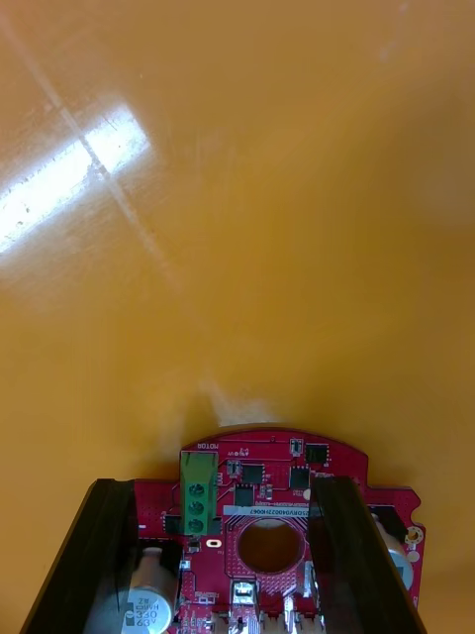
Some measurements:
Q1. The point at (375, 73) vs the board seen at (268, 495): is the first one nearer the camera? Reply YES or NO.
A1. YES.

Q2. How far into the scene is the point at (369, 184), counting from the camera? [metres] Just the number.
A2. 0.091

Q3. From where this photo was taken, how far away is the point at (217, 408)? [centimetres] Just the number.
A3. 11.0

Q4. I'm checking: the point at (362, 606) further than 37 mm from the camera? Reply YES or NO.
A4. YES.

